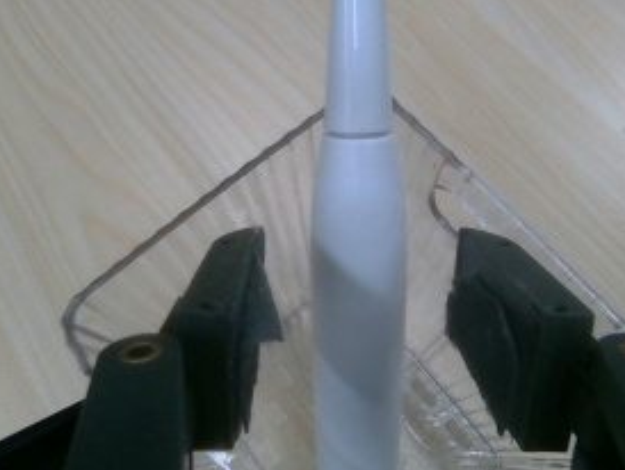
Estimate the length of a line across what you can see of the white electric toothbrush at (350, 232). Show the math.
True size: about 2.1 cm
Opposite edges: (311, 232), (404, 232)
Apparent size = 404 - 311 = 93 px
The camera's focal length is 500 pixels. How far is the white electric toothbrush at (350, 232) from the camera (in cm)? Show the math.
Depth = focal length * true size / apparent size = 500 * 2.1 / 93 = 11.3 cm
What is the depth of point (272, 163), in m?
0.119
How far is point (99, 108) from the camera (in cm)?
26.0
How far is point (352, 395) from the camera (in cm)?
10.4
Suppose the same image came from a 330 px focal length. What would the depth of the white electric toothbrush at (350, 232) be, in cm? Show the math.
Depth = focal length * true size / apparent size = 330 * 2.1 / 93 = 7.5 cm
